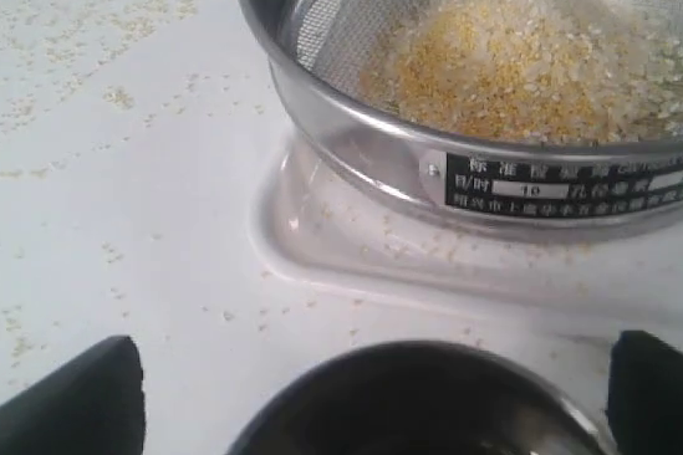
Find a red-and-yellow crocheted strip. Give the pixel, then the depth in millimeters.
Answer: I can't spot any red-and-yellow crocheted strip.
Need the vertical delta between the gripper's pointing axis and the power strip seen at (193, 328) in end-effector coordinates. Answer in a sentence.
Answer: I don't see the power strip anywhere in the frame.
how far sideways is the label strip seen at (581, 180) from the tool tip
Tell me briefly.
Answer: Best guess: 56 millimeters right.
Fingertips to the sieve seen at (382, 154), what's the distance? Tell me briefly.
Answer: My estimate: 76 millimeters.
